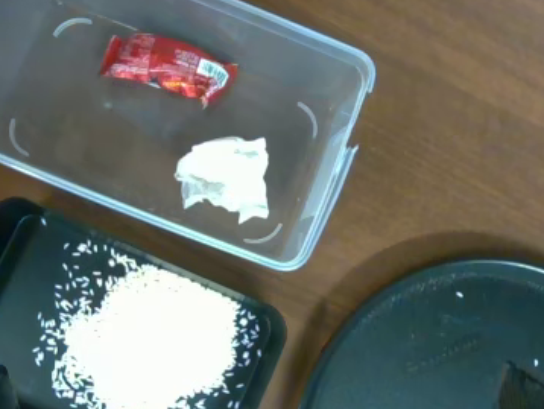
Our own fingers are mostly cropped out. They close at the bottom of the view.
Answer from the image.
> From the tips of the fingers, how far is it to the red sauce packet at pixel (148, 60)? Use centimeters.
From the end effector fingertips to the red sauce packet at pixel (148, 60) it is 40.3 cm.
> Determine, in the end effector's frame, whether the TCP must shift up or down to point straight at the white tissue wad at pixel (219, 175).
In the gripper's own frame, pointing straight at the white tissue wad at pixel (219, 175) requires the gripper to move down.
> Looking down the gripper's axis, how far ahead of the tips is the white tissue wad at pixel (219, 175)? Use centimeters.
The approach-axis offset between the TCP and the white tissue wad at pixel (219, 175) is 33.6 cm.
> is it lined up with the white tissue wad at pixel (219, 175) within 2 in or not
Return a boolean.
false
